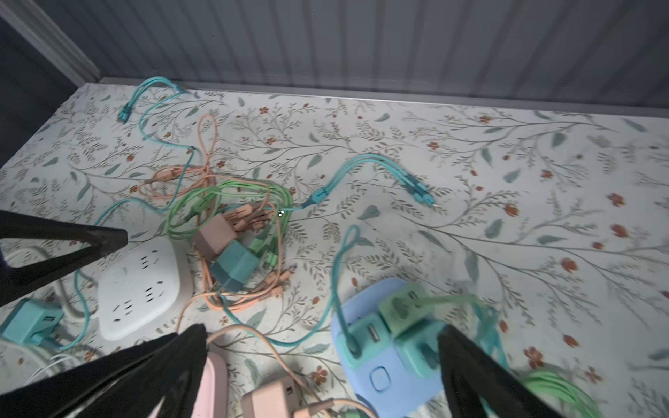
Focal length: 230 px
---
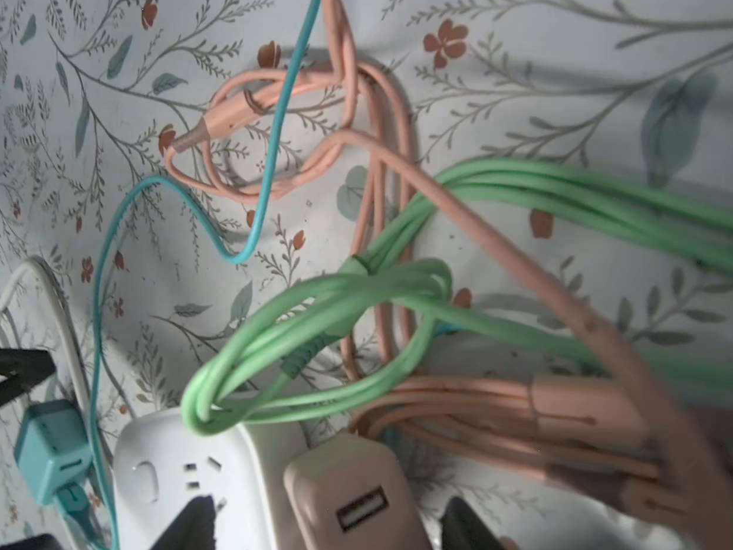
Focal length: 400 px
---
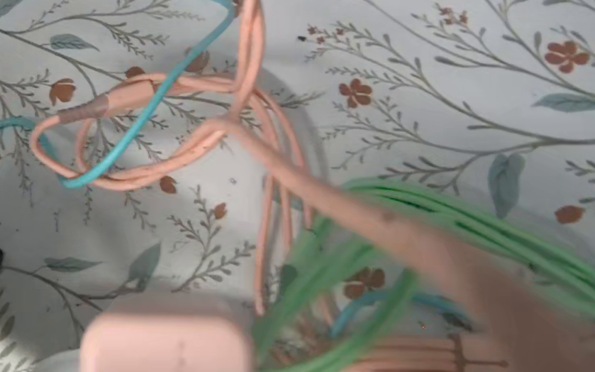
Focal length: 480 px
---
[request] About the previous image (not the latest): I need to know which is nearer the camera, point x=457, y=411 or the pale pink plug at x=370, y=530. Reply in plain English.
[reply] Looking at point x=457, y=411 and the pale pink plug at x=370, y=530, the camera sits closer to the pale pink plug at x=370, y=530.
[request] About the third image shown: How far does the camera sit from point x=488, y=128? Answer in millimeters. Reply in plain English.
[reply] Seen from the camera, point x=488, y=128 lies at a depth of 236mm.
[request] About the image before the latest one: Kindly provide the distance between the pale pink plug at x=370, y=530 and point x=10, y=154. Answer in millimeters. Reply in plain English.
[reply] The pale pink plug at x=370, y=530 and point x=10, y=154 sit about 404mm from each other.
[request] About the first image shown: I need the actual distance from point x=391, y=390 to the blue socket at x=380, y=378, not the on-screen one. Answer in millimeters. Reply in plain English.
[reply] The blue socket at x=380, y=378 lies at a distance from point x=391, y=390 of about 12mm.
